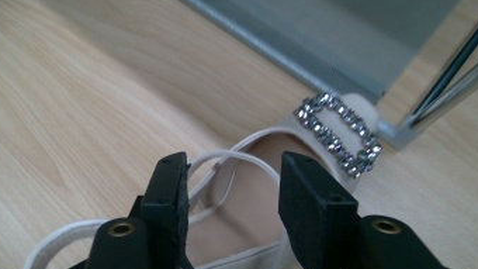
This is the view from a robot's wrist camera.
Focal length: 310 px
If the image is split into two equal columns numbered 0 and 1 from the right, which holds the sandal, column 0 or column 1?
column 0
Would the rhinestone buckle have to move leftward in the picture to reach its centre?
yes
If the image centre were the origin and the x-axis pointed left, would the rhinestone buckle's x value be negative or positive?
negative
